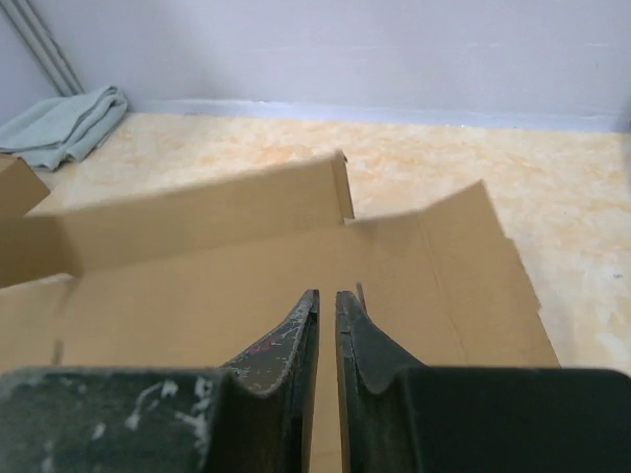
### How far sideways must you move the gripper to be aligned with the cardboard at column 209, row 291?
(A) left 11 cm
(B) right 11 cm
(A)

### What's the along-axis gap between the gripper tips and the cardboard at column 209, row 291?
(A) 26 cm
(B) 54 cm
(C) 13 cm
(C)

